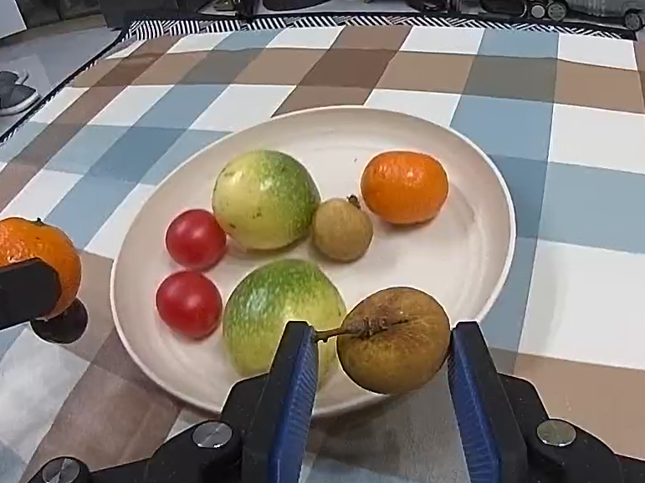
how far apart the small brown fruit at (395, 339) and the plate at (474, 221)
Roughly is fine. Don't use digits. Fifteen centimetres
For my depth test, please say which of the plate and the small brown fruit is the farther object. The plate
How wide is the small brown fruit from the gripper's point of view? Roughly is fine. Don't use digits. Three centimetres
